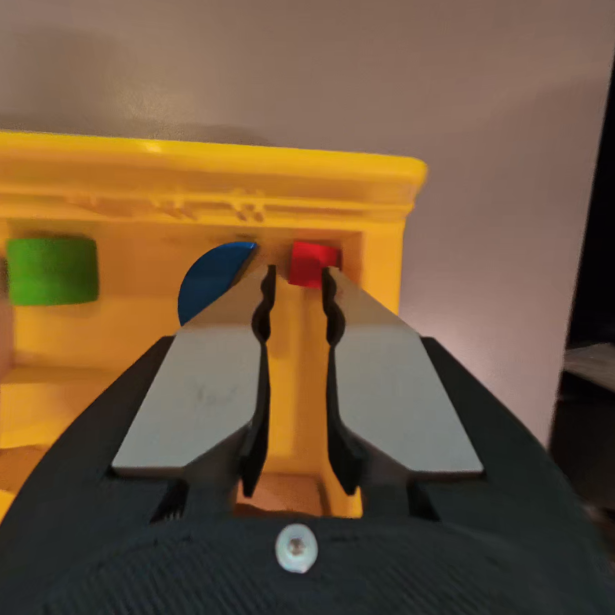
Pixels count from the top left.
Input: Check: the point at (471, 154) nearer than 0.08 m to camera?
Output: No.
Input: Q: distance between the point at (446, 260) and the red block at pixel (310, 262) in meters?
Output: Approximately 0.078 m.
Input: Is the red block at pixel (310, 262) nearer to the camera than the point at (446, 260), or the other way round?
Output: The red block at pixel (310, 262).
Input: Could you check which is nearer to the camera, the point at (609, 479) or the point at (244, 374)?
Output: The point at (244, 374).
